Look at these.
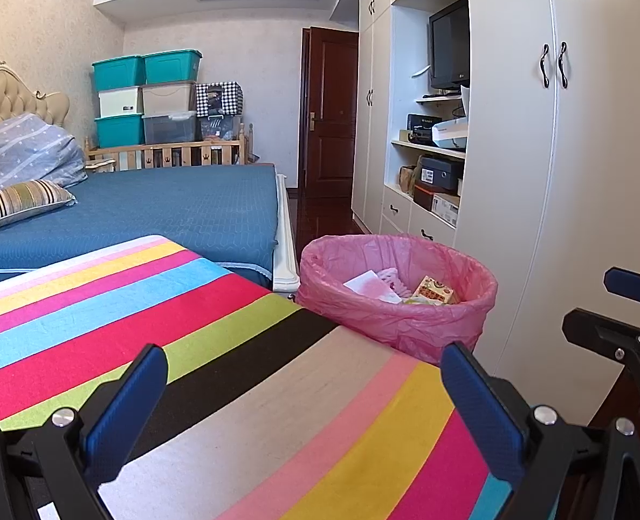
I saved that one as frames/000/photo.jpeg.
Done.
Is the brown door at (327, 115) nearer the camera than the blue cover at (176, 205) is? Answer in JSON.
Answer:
{"answer": false}
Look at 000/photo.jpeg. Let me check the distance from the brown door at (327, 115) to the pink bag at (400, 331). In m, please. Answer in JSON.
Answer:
{"answer_m": 3.74}
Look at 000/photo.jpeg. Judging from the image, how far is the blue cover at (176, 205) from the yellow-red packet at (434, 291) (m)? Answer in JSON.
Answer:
{"answer_m": 1.02}
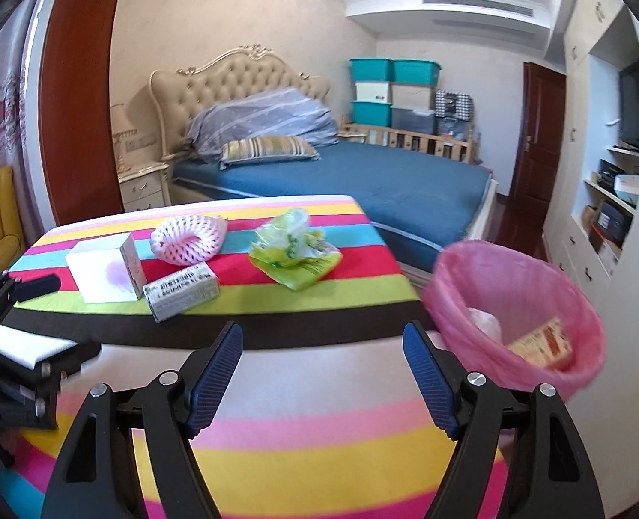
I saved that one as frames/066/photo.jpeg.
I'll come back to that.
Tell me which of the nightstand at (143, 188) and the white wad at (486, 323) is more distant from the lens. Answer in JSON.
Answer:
{"answer": "nightstand"}
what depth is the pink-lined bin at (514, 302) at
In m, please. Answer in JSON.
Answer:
{"answer_m": 0.31}
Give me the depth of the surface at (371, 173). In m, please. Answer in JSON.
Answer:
{"answer_m": 1.20}
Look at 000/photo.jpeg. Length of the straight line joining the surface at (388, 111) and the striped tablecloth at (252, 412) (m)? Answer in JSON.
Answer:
{"answer_m": 2.12}
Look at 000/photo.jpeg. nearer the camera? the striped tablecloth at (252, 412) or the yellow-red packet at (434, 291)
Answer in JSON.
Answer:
{"answer": "striped tablecloth"}
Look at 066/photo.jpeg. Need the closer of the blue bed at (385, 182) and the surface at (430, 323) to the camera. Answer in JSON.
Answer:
{"answer": "surface at (430, 323)"}
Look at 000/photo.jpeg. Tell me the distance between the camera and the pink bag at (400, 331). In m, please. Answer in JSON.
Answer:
{"answer_m": 0.29}
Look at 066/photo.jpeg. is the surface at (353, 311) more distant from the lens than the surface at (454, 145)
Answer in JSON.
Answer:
{"answer": false}
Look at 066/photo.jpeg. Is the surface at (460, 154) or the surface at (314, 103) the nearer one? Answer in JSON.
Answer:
{"answer": "surface at (314, 103)"}
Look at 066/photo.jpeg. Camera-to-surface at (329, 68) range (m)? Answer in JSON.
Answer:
{"answer_m": 2.68}
